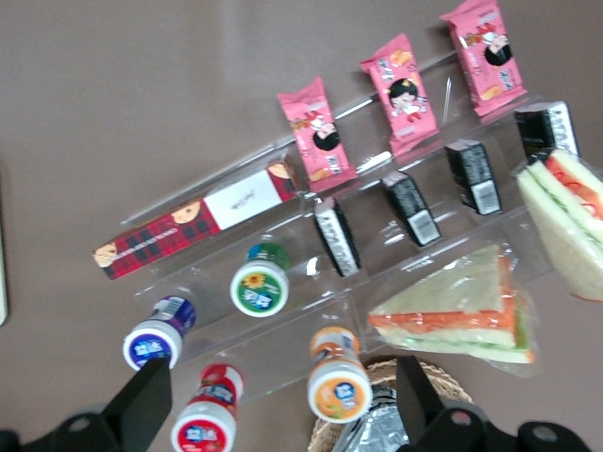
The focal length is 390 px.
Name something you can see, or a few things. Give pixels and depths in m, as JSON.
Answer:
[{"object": "orange-striped sandwich", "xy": [455, 309], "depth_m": 0.321}]

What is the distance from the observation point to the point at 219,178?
52.0 centimetres

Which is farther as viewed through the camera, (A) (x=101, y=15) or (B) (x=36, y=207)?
(B) (x=36, y=207)

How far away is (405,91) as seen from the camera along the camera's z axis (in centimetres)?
42.6

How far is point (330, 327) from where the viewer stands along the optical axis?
1.332ft

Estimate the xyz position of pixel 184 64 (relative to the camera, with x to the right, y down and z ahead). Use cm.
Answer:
(-14.8, -20.5, 49.0)

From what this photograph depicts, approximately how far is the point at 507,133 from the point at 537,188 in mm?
108

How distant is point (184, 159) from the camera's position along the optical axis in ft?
1.702

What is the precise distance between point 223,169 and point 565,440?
1.580 feet

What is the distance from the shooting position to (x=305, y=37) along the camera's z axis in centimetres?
47.9

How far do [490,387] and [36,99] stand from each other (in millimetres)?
771

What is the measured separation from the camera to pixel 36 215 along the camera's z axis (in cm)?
54.1

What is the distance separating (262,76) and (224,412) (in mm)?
388

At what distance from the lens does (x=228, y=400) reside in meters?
0.374

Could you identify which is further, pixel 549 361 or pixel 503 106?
pixel 549 361

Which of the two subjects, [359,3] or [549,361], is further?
[549,361]

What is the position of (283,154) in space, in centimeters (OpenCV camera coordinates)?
(-2.3, -9.0, 48.7)

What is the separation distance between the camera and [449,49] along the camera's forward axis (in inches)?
18.79
